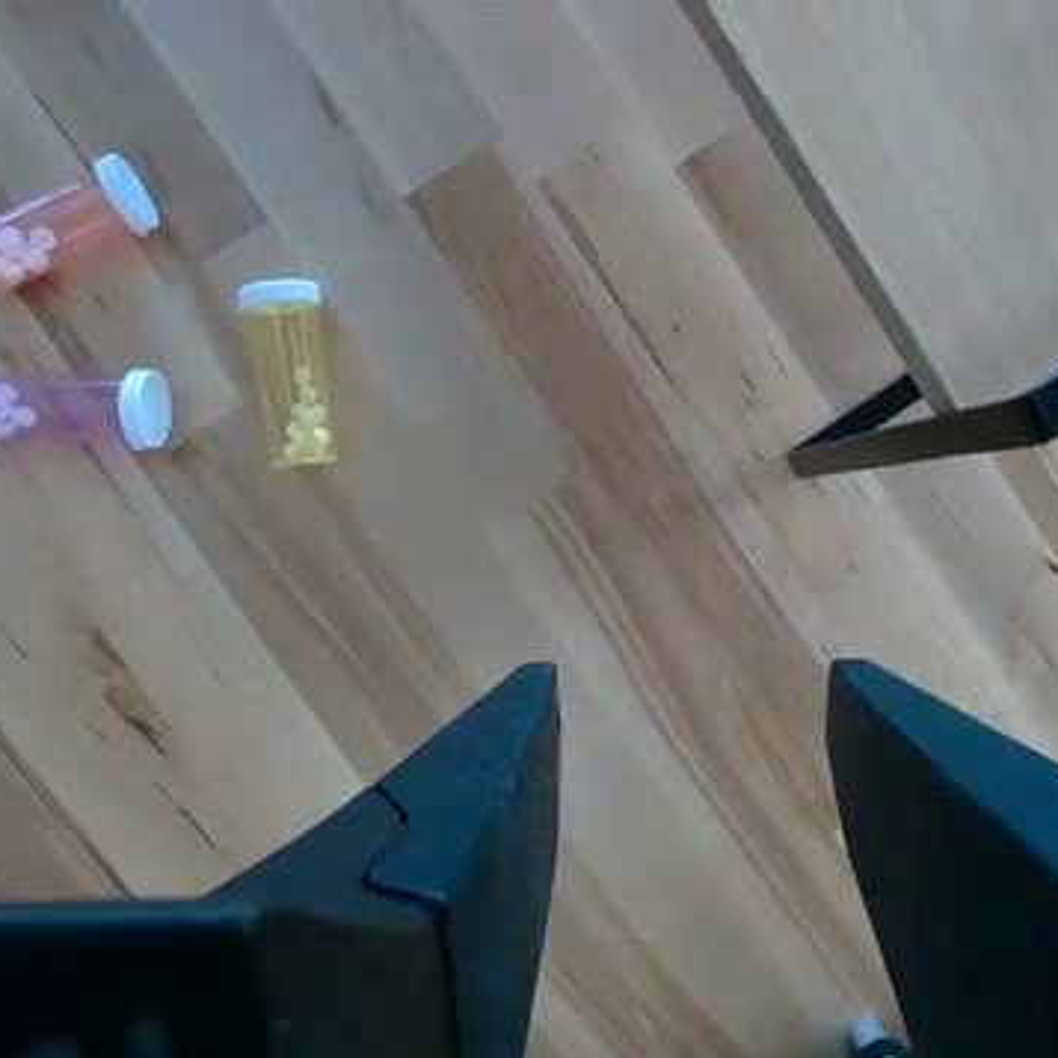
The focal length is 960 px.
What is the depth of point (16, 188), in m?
0.335
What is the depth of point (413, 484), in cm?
35.2
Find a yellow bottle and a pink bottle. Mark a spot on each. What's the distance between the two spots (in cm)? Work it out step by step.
Yellow bottle: at (280, 306), depth: about 33.7 cm
Pink bottle: at (81, 223), depth: about 33.6 cm
Difference across the image: about 7.6 cm
Depth difference = 33.7 - 33.6 = 0.1 cm
Straight-line distance = sqrt(difference across the image^2 + depth difference^2) = sqrt(7.6^2 + 0.1^2) = 7.6 cm
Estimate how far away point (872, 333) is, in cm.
37.2
